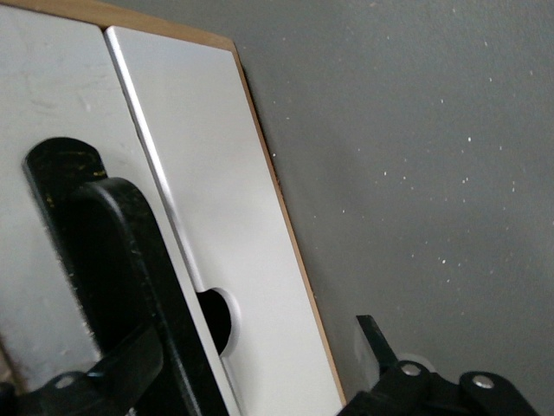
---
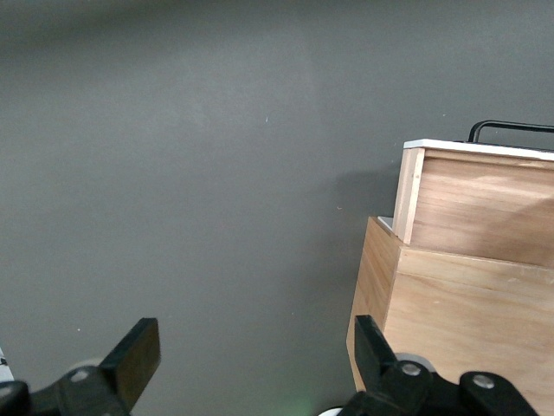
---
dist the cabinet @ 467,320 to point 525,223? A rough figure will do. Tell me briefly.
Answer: Close to 17 cm.
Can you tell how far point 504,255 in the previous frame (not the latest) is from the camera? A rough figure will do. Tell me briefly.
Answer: About 21 cm from the camera.
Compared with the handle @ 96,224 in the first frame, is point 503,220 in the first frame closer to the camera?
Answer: no
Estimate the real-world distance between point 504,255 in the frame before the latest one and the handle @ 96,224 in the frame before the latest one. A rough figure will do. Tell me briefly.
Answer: roughly 23 cm
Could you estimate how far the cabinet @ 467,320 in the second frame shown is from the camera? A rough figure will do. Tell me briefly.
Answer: It's roughly 41 cm from the lens.
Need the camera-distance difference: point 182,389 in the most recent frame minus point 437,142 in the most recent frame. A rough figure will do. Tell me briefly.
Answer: 30 cm farther.
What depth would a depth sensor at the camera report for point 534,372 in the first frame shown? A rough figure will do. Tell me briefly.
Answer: Around 22 cm.
